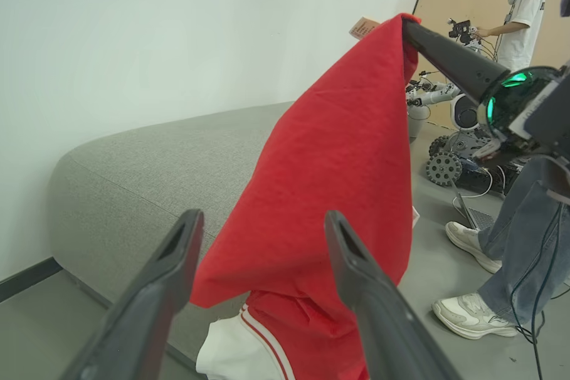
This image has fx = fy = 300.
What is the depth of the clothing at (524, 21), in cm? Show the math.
True size ≈ 19.8 cm
Endpoints: (505, 17), (540, 25)
Size in pixels = sqrt((540 - 505)^2 + (25 - 17)^2) = 36 px
Distance from the camera = focal length * true size / size in pixels = 300 * 19.8 / 36 = 165.0 cm
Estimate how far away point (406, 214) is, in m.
0.240
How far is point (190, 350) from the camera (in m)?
0.470
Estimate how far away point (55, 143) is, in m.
0.563
